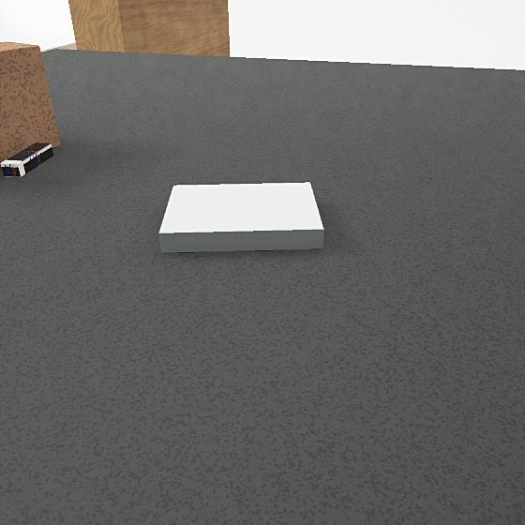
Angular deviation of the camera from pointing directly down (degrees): 60
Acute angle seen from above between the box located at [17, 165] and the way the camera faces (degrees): 9
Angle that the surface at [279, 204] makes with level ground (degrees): 0
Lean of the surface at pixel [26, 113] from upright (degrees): 0
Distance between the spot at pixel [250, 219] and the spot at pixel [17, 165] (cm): 26.7
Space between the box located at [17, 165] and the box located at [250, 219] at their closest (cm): 17.5
